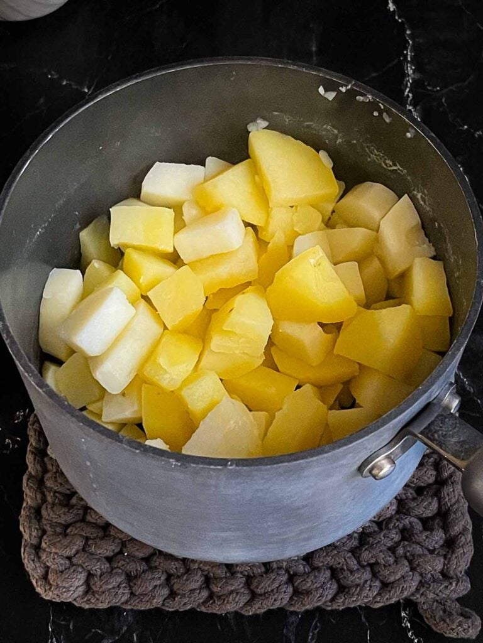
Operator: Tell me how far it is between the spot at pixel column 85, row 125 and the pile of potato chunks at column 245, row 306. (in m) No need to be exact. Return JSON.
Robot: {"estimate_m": 0.10}
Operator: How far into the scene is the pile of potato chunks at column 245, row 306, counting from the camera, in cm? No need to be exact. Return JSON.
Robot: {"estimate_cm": 51}
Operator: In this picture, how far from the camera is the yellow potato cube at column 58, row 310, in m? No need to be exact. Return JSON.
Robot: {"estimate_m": 0.53}
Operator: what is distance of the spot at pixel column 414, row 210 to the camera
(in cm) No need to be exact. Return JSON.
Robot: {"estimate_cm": 55}
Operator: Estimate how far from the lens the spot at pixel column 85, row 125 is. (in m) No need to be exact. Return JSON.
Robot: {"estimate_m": 0.53}
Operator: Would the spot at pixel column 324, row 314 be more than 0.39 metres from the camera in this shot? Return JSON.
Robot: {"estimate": true}
